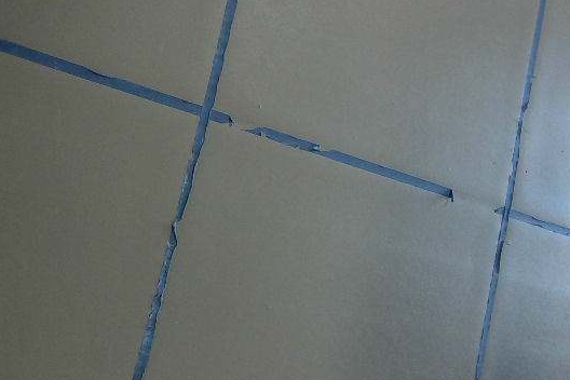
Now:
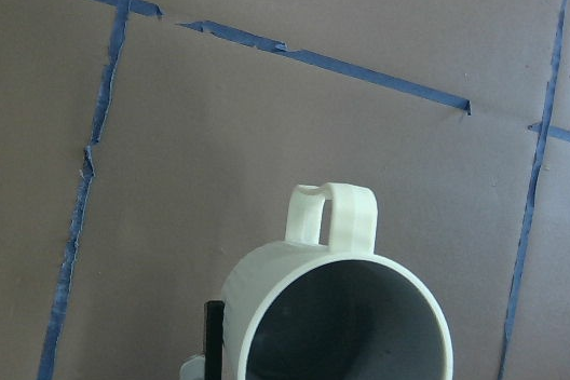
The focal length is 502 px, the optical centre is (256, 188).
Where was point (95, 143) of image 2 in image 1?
[179, 220]
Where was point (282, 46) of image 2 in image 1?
[317, 147]
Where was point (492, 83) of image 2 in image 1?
[469, 176]
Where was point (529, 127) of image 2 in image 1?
[495, 211]
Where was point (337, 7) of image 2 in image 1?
[358, 117]
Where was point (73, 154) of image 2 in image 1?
[163, 229]
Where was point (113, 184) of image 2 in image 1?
[191, 252]
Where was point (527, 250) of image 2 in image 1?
[493, 308]
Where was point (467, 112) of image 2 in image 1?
[451, 199]
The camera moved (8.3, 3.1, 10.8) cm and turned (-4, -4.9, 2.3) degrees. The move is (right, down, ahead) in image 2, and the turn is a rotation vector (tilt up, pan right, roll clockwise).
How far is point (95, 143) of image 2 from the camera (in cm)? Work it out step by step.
Same point in image 1: (179, 220)
Lens distortion: small
Without the rotation = (179, 220) rotated by (4, 4.9, -2.3) degrees = (223, 187)
Disparity in x = 223 - 95 = 128 px
Pixels from centre = 223 - 256 = -33 px
Depth = (focal length * move right - pixels from centre * move ahead) / disparity = (502 * 8.3 - (-33) * 10.8) / 128 = (4166.6 - (-356.4)) / 128 = 4523 / 128 = 35.3 cm
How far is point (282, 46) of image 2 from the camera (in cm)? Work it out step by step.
Same point in image 1: (317, 147)
Lens distortion: small
Without the rotation = (317, 147) rotated by (4, 4.9, -2.3) degrees = (359, 107)
Disparity in x = 359 - 282 = 77 px
Pixels from centre = 359 - 256 = 103 px
Depth = (focal length * move right - pixels from centre * move ahead) / disparity = (502 * 8.3 - 103 * 10.8) / 77 = (4166.6 - 1112.4) / 77 = 3054.2 / 77 = 39.7 cm
